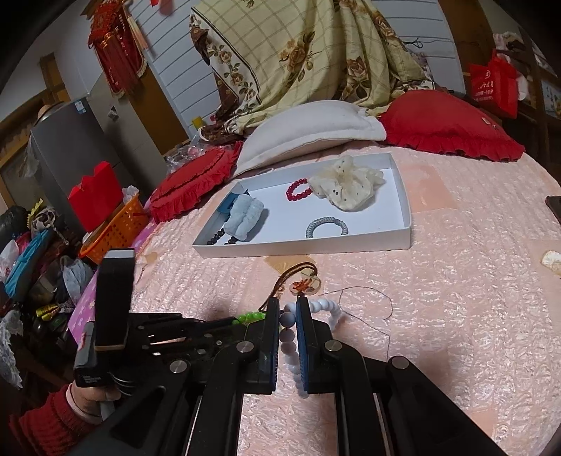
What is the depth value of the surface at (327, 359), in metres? 0.074 metres
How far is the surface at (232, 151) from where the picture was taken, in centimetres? 61.2 centimetres
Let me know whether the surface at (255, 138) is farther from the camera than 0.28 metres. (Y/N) Y
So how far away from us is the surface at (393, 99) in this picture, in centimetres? 74.3 centimetres
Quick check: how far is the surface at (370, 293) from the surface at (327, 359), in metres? 0.154 metres
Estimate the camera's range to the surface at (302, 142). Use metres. 0.460 metres
